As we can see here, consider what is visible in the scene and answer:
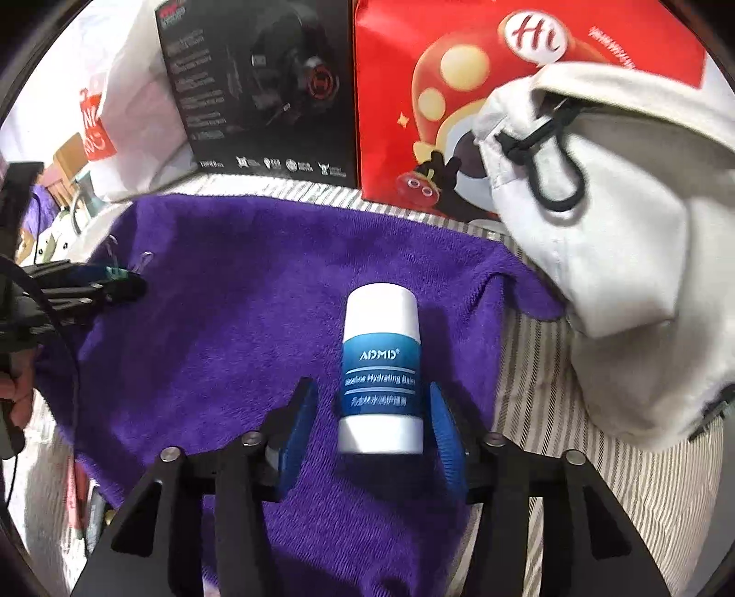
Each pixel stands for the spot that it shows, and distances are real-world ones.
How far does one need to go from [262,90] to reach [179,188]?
178 millimetres

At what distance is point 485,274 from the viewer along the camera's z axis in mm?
136

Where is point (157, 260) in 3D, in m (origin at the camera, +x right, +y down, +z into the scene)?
(-0.190, -0.046, 0.191)

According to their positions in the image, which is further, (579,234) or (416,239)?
(416,239)

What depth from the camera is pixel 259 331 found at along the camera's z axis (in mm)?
158

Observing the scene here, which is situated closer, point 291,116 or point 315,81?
point 315,81

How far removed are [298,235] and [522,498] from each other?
0.583 feet

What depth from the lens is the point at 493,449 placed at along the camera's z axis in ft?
0.233

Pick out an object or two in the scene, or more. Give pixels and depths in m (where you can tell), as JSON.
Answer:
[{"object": "pale grey drawstring pouch", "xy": [619, 253]}, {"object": "teal clip", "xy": [112, 273]}, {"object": "blue label", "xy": [381, 367], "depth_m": 0.111}]

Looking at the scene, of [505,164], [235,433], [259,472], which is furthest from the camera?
[235,433]

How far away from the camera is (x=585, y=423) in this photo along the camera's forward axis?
5.06 inches

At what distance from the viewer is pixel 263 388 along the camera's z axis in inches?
5.54

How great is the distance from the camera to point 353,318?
12.8 cm

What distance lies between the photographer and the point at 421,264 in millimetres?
158

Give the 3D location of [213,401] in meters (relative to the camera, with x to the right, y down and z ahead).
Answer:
(-0.091, 0.050, 0.135)

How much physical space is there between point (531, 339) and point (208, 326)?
0.206 meters

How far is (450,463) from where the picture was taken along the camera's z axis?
0.078 meters

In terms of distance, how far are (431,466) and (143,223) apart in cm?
30.6
